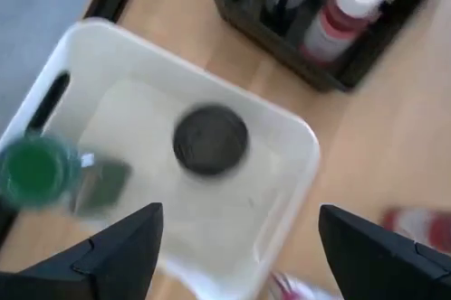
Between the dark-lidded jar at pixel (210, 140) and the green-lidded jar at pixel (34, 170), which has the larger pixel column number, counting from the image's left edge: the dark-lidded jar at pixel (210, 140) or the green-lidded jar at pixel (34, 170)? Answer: the dark-lidded jar
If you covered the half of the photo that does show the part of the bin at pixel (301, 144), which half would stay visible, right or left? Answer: left
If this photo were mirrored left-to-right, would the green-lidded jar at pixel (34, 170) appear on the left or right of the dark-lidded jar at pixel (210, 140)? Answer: right
